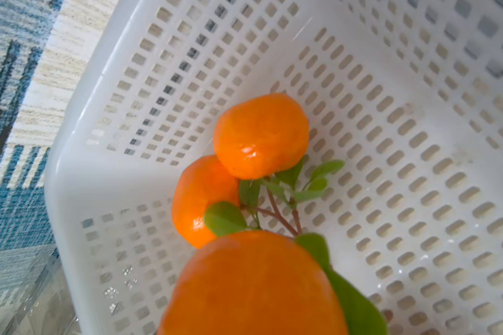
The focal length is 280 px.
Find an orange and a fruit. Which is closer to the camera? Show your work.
Orange: at (261, 134), depth ≈ 15.5 cm
Fruit: at (206, 183), depth ≈ 18.3 cm
Depths: 15.5 < 18.3
Closer: orange
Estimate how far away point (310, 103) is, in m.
0.199
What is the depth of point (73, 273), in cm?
18.4
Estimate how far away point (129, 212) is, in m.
0.228
